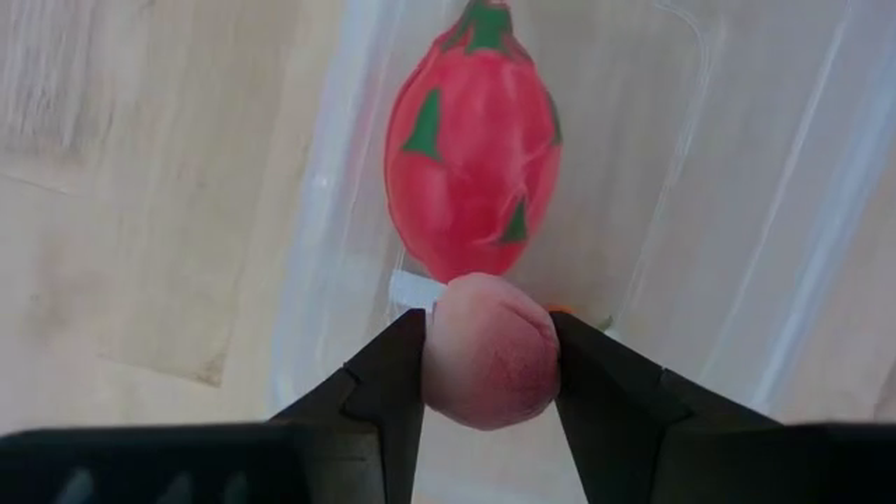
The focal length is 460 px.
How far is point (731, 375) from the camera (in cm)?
16.1
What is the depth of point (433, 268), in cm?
12.5
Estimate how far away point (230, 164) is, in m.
0.155
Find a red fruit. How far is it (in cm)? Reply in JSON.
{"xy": [473, 139], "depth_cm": 10.4}
